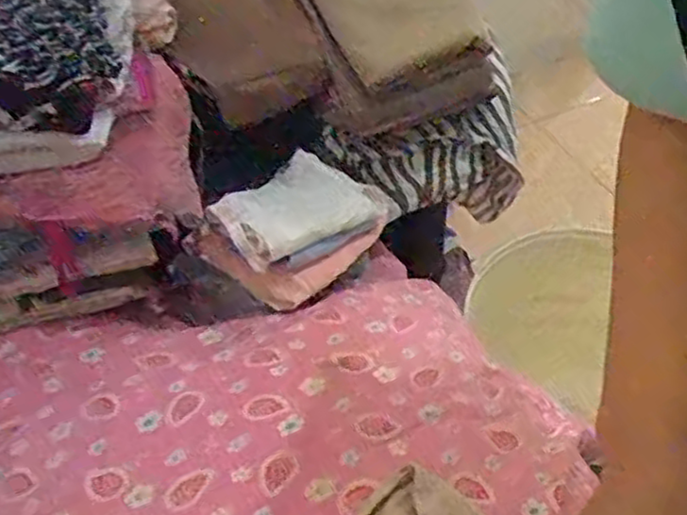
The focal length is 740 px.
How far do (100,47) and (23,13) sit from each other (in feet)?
0.18

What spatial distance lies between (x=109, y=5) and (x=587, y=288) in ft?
2.62

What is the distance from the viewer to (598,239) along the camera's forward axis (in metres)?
1.09

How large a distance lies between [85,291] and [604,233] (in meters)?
0.77

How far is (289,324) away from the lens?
1.999ft

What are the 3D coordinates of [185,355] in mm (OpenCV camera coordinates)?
(-125, 77, 592)

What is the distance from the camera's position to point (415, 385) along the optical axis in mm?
549

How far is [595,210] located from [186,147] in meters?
0.68

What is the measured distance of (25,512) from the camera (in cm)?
50.7

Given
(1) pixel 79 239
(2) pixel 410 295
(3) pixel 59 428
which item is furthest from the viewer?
(2) pixel 410 295

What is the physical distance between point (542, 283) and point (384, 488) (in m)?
0.67

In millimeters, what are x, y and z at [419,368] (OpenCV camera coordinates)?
(59, 85, 565)

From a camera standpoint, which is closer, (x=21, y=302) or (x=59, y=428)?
(x=59, y=428)

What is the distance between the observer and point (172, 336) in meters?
0.62

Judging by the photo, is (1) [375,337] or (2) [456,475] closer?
(2) [456,475]

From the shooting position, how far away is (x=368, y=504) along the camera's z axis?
1.523 feet

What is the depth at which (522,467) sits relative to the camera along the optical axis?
20.13 inches

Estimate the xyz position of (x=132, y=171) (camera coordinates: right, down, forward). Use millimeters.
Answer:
(-163, -67, 583)

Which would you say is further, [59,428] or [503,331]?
[503,331]

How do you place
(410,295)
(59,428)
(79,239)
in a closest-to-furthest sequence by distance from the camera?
1. (59,428)
2. (79,239)
3. (410,295)

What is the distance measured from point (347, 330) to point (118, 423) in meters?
0.18

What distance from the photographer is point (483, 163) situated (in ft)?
2.42

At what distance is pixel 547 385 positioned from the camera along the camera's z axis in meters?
1.09
